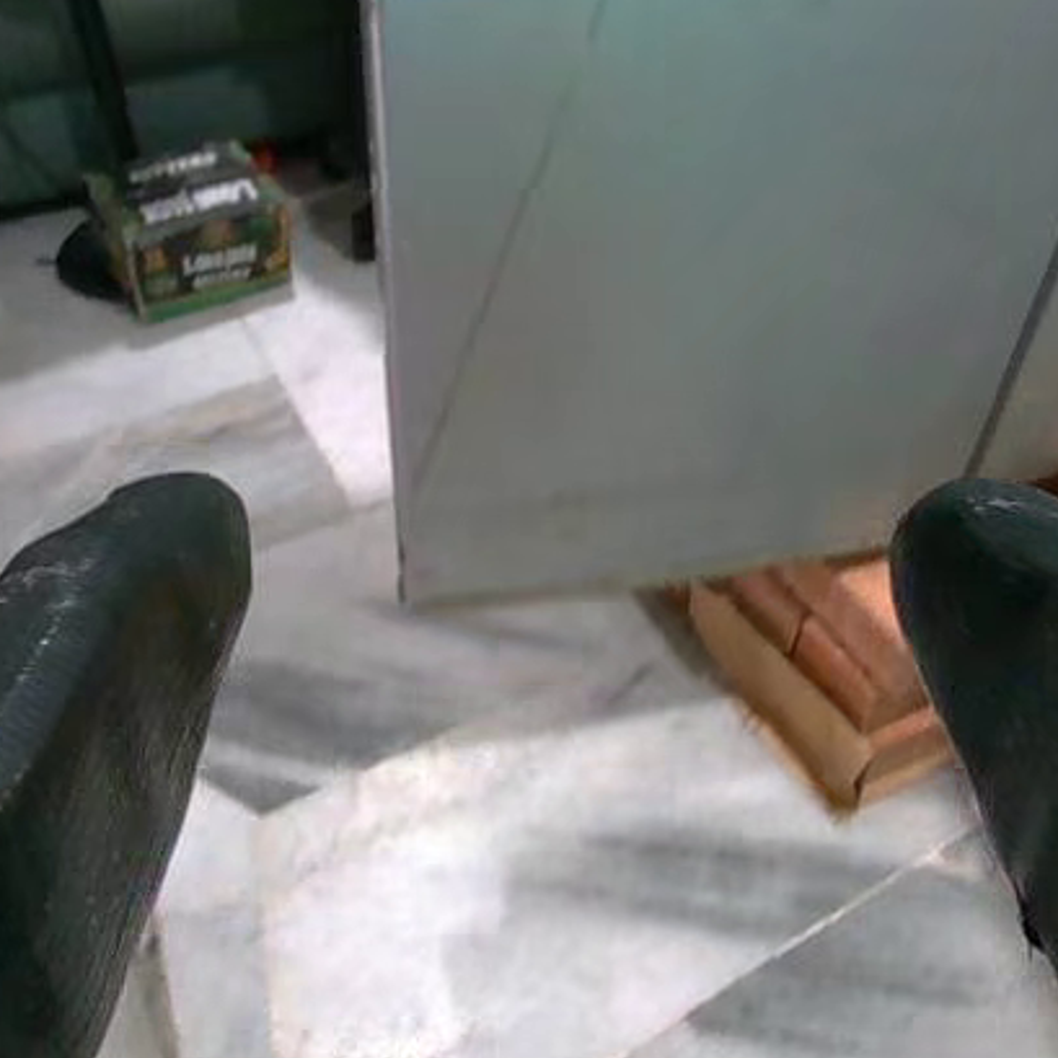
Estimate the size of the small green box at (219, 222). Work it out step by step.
Actual span ≈ 23.6 cm
Opposite edges: (111, 251), (284, 205)
Span in the image = √((284 - 111)² + (251 - 205)²) = 179 px
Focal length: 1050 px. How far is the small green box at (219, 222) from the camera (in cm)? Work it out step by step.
Depth = focal length × actual span / span in the image = 1050 × 23.6 / 179 = 138.4 cm
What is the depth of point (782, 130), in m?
0.580
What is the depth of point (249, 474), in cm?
122.1
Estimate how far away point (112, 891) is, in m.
0.072
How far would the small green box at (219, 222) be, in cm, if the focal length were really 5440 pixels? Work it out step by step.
Depth = focal length × actual span / span in the image = 5440 × 23.6 / 179 = 717.2 cm
